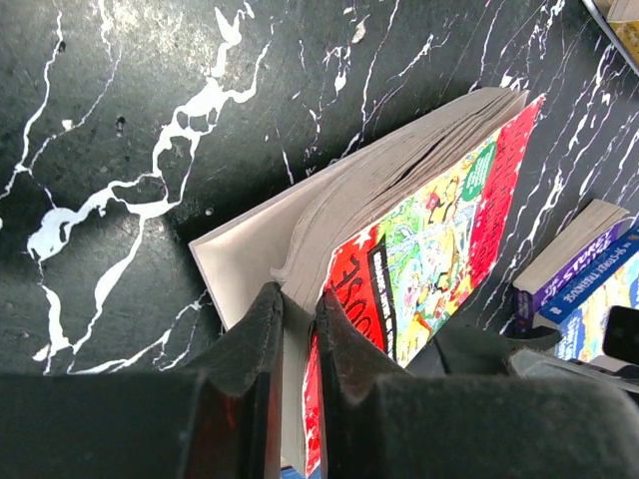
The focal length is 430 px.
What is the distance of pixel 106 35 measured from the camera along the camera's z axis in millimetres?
132

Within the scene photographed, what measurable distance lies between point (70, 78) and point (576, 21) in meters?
0.306

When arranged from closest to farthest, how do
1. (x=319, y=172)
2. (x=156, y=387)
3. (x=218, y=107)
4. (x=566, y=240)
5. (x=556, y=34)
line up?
(x=156, y=387) < (x=218, y=107) < (x=319, y=172) < (x=556, y=34) < (x=566, y=240)

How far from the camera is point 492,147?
0.682 feet

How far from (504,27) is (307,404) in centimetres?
23.0

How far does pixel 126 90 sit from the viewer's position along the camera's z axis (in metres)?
0.142

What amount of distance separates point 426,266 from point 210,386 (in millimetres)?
175

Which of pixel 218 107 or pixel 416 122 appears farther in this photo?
pixel 416 122

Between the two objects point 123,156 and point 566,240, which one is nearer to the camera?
point 123,156

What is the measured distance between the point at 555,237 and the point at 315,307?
357 millimetres

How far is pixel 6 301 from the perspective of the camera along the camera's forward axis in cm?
14.5

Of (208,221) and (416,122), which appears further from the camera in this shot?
(416,122)

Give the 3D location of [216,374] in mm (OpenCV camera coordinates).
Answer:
(-18, 24, 75)

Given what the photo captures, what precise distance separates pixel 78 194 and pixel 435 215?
0.463ft

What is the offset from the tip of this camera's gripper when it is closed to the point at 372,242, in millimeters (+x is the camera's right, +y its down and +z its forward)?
(26, -18, 9)

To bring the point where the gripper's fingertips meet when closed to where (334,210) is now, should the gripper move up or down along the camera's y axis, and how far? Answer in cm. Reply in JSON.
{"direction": "up", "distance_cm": 3.0}

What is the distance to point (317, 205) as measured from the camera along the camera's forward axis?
158mm

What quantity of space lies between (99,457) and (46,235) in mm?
140

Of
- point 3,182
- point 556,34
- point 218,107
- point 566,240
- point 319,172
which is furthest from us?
point 566,240

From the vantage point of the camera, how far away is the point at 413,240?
0.184m

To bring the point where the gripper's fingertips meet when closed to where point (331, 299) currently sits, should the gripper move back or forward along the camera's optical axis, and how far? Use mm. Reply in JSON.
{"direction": "back", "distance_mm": 22}

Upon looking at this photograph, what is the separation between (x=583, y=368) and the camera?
0.245m

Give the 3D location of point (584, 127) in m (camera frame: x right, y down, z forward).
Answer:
(0.216, -0.092, 0.356)

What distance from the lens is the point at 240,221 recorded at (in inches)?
7.07

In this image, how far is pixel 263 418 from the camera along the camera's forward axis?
0.239ft

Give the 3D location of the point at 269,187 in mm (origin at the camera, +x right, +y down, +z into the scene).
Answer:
(-22, -23, 192)

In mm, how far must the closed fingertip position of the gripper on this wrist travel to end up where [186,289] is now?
64
